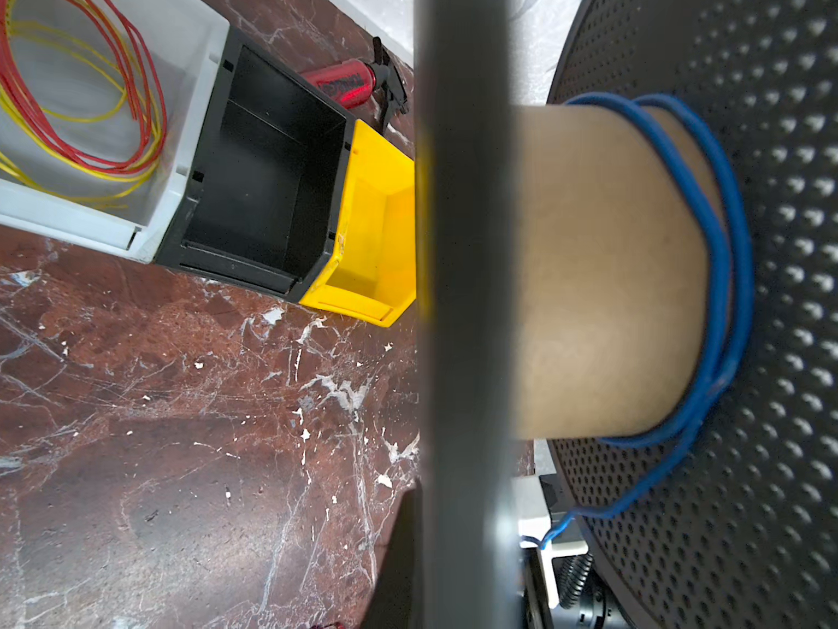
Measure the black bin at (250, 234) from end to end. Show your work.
Actual size ≈ 18.2 cm
Opposite edges: (234, 283), (302, 78)
Size in the image = sqrt((302 - 234)^2 + (283 - 78)^2) = 216 px
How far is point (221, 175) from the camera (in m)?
0.346
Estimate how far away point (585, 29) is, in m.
0.125
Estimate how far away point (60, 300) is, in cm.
26.4
